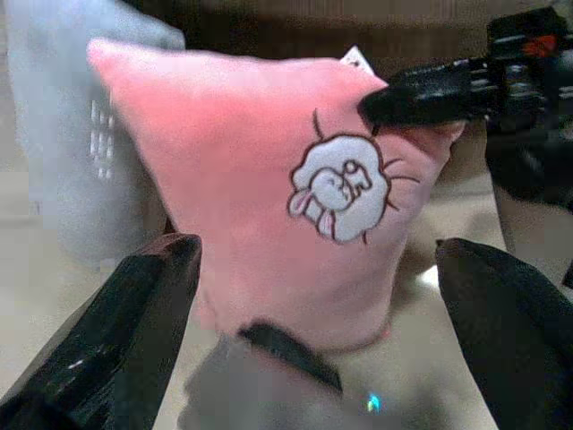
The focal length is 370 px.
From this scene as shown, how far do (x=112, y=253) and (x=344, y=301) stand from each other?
12.51 inches

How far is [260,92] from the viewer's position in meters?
0.255

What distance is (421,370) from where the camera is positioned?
1.656ft

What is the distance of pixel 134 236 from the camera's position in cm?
48.1

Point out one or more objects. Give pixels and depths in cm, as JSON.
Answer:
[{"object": "stitched sheep", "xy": [338, 186], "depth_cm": 29.5}]

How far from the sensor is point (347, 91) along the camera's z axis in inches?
9.90

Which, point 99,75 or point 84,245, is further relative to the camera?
point 84,245

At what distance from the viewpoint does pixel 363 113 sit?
25.4 cm

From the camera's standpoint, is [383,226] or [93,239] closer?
[383,226]

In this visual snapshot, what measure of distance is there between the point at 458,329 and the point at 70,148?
0.432m

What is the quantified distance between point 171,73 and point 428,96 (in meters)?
0.176

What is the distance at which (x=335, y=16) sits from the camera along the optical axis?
306mm

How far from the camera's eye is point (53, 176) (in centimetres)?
43.4

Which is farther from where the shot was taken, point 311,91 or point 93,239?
point 93,239

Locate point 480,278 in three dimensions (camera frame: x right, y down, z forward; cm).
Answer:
(4.3, 1.4, 8.3)

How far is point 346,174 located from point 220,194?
0.106 m

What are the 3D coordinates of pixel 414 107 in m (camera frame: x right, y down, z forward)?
(0.079, -0.069, 0.229)

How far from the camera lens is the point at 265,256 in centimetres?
35.0
